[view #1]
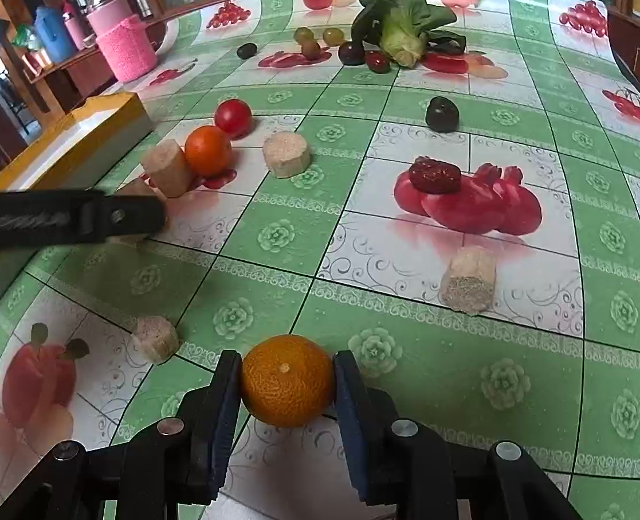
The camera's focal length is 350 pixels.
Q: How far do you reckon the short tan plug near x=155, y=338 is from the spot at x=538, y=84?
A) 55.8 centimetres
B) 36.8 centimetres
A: B) 36.8 centimetres
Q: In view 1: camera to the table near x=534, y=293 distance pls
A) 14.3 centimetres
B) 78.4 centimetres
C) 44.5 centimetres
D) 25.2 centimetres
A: A) 14.3 centimetres
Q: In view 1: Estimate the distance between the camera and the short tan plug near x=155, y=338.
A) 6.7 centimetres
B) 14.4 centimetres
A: B) 14.4 centimetres
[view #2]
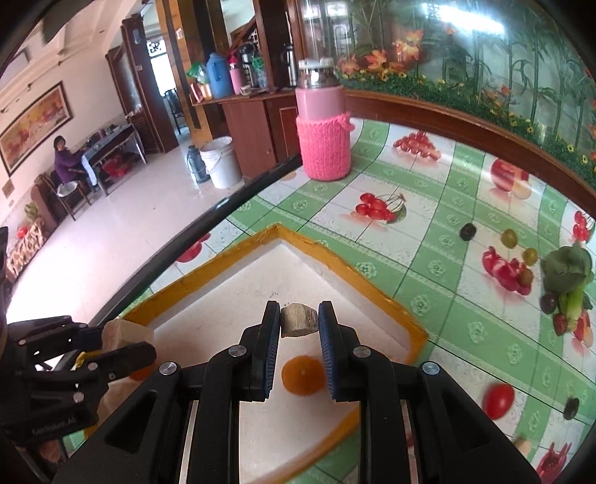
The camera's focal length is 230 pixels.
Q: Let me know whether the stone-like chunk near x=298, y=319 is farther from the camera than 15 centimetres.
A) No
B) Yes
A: A) No
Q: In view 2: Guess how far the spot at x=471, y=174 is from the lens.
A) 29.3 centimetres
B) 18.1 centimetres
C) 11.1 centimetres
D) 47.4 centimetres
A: A) 29.3 centimetres
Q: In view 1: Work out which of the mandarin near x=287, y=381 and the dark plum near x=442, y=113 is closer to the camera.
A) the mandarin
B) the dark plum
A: A) the mandarin
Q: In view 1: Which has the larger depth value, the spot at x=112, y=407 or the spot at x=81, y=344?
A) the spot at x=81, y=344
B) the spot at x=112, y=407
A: A) the spot at x=81, y=344
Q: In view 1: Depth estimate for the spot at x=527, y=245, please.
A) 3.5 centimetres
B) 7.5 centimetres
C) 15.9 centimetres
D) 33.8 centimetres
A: C) 15.9 centimetres
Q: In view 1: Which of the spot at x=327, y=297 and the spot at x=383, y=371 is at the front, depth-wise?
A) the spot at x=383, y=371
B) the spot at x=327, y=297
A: A) the spot at x=383, y=371
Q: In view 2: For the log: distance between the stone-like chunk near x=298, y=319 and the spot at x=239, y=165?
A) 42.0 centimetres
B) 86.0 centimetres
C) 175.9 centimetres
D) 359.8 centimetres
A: C) 175.9 centimetres
